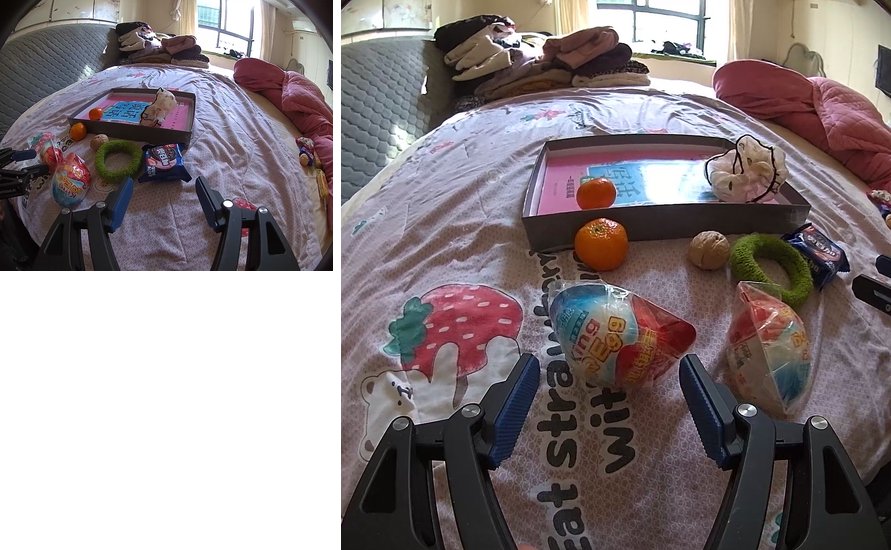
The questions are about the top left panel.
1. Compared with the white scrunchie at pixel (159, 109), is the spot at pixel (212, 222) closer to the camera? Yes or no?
yes
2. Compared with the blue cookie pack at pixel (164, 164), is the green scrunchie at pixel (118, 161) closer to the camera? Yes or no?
no
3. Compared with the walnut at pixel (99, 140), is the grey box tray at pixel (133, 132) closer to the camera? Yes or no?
no
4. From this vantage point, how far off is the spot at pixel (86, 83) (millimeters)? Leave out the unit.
576
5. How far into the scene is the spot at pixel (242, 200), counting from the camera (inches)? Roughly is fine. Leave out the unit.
6
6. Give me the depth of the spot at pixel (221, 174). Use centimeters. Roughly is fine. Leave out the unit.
18
